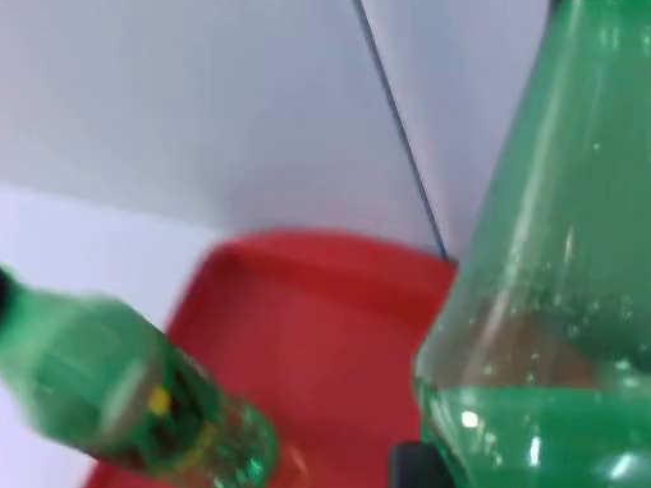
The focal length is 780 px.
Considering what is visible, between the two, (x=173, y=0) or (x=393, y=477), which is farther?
(x=173, y=0)

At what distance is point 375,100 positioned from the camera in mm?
328

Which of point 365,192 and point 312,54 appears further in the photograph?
point 365,192

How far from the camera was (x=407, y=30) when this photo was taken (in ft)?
0.919

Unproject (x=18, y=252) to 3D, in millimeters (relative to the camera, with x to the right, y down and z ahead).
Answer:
(-245, 7, 621)

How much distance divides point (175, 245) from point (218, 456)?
0.234 metres

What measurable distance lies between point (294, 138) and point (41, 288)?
30.5 cm

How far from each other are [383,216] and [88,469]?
261mm

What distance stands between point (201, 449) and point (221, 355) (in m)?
0.162

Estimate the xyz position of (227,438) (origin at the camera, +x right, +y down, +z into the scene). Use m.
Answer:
(-0.048, 0.095, 0.373)

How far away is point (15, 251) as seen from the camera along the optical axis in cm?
62.3

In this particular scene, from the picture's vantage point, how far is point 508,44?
0.267 meters

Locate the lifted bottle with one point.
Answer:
(574, 340)

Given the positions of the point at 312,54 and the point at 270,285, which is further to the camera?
the point at 270,285

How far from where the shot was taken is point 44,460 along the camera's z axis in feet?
1.711

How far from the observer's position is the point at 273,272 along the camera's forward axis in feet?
1.712

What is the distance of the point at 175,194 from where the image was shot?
513mm

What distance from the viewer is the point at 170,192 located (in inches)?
20.17
